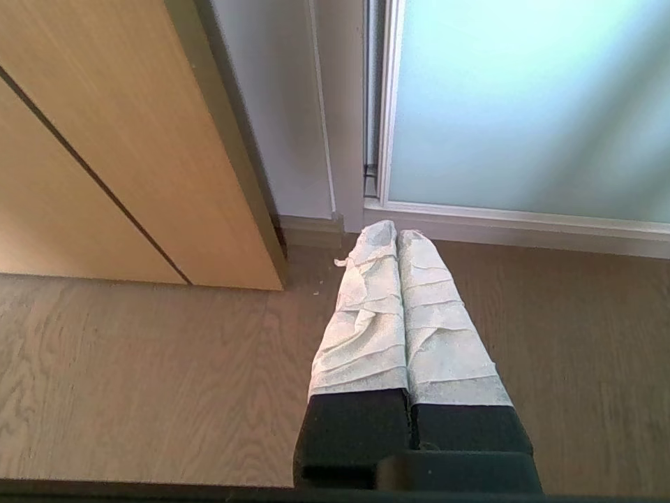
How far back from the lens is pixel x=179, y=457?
approximately 627 millimeters
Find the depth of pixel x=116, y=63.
approximately 328 millimeters
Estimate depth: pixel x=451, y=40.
approximately 439 millimeters
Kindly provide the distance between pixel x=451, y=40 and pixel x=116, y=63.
approximately 301 millimeters
